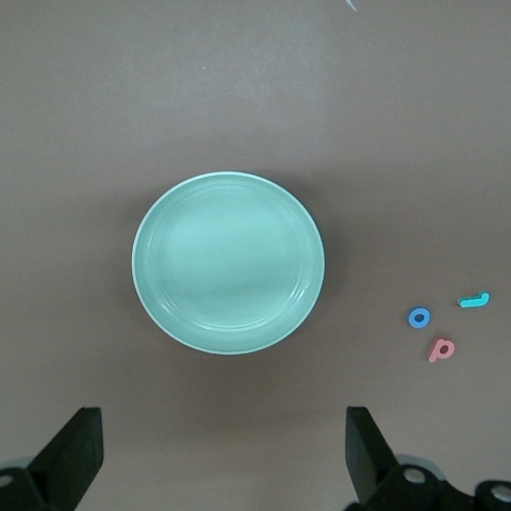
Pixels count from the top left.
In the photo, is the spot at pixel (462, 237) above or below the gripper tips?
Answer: Above.
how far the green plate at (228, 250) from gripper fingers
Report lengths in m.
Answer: 0.287 m.
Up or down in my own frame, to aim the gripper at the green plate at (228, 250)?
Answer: Up.
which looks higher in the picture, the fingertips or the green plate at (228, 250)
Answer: The green plate at (228, 250).
